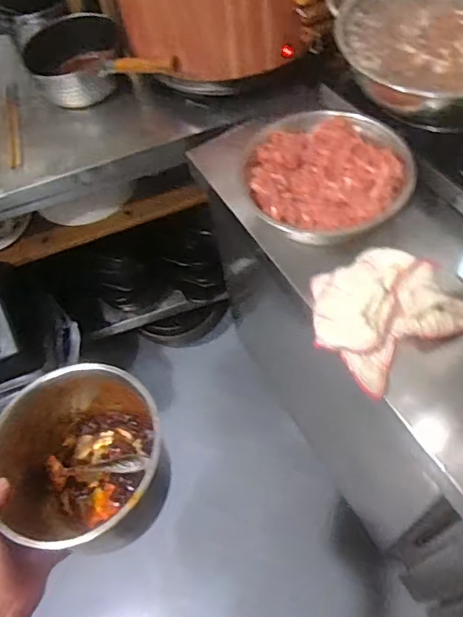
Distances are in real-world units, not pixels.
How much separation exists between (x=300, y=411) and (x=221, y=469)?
0.872ft

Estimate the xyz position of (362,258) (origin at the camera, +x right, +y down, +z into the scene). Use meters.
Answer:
(0.164, -0.062, 0.685)

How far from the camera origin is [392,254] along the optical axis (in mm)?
675

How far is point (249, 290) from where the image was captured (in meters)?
1.435

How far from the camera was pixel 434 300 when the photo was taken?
65.4 cm

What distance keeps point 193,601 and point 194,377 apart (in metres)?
0.556

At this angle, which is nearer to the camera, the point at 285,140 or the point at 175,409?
the point at 285,140

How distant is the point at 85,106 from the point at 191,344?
0.709 metres

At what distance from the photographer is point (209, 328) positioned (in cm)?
149.2

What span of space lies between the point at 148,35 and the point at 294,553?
3.786ft

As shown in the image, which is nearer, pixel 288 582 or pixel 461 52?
pixel 461 52

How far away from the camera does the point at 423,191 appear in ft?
2.478

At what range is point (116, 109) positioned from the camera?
3.445ft

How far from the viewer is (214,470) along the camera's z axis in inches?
56.42

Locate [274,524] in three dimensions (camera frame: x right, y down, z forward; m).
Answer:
(0.106, 0.533, 1.333)

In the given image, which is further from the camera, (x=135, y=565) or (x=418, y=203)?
(x=135, y=565)

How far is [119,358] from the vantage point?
150.0cm

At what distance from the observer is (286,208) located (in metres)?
0.727

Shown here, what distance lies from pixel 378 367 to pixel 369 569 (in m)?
0.774

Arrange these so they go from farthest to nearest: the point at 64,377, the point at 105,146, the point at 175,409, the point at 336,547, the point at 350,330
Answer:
the point at 175,409
the point at 336,547
the point at 105,146
the point at 350,330
the point at 64,377

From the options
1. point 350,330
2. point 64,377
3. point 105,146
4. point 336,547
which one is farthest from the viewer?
point 336,547

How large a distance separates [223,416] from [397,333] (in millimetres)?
890

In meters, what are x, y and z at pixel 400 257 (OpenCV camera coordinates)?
(0.208, -0.063, 0.672)
